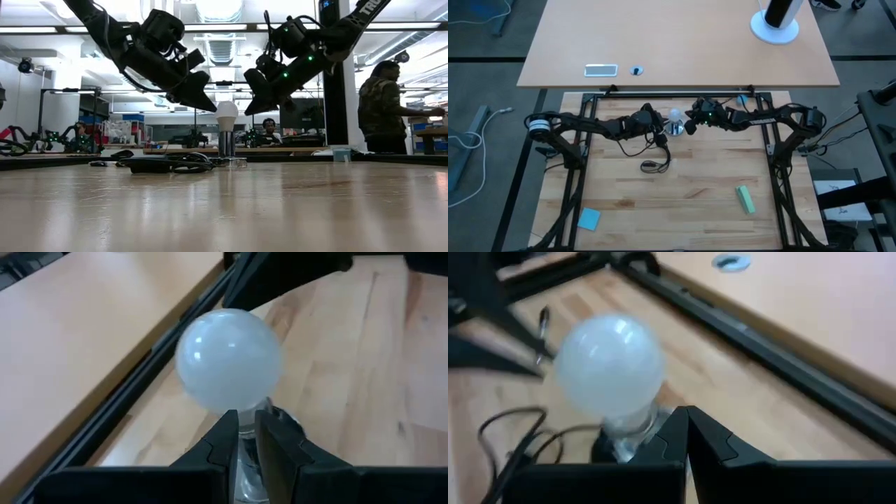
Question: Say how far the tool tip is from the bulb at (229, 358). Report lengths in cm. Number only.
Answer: 3.1

